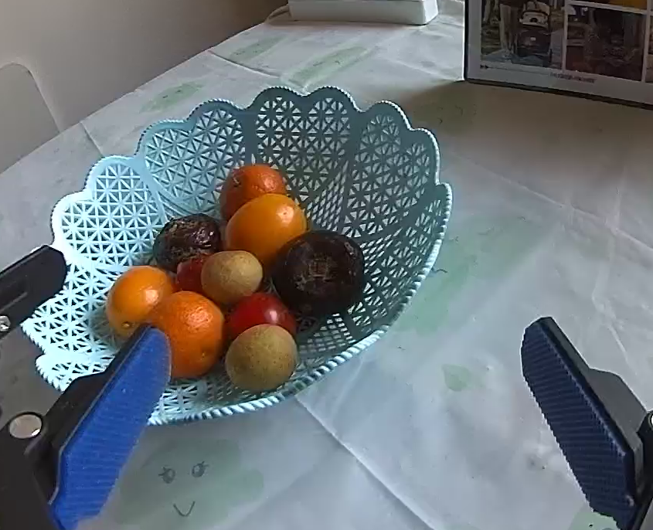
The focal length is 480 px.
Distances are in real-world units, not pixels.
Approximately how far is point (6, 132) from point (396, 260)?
2.438 feet

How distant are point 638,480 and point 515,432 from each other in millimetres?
113

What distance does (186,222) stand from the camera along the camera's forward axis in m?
0.262

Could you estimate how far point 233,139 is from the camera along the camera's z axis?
0.966ft

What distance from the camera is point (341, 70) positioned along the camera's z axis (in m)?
0.407

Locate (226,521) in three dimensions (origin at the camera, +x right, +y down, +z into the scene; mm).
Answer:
(-40, 105, 169)

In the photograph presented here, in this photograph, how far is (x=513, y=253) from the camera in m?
0.230

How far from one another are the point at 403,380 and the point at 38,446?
0.154 m

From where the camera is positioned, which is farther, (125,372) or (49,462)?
(125,372)

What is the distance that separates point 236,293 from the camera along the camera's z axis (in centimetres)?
21.3

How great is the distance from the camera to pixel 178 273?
0.775 ft

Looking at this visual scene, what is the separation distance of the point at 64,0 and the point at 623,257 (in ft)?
2.686

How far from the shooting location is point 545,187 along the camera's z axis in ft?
0.842

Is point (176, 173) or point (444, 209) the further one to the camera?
point (176, 173)

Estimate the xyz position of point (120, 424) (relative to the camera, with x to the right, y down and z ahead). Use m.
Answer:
(-0.044, 0.036, 0.092)

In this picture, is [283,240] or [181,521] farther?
[283,240]

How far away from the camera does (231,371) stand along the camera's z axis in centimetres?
18.1

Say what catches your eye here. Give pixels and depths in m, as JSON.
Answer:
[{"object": "tablecloth", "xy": [621, 272], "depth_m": 0.205}, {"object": "photo card", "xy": [644, 17], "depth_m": 0.252}]
